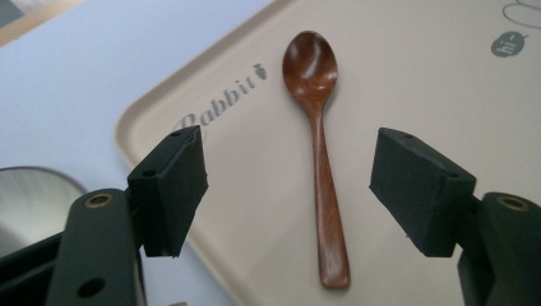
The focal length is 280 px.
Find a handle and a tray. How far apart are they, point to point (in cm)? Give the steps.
Handle: pixel (334, 277), depth ~ 14.4 cm
Tray: pixel (429, 86), depth ~ 20.0 cm
Offset in the image plane ~ 14.0 cm
Depth offset = 20.0 - 14.4 = 5.6 cm
Straight-line distance = sqrt(offset in the image plane**2 + depth offset**2) = sqrt(14.0**2 + 5.6**2) = 15.1 cm
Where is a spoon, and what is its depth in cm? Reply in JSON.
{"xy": [309, 66], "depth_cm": 20.9}
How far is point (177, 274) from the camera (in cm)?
16.2
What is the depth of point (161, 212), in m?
0.075
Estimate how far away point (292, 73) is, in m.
0.211
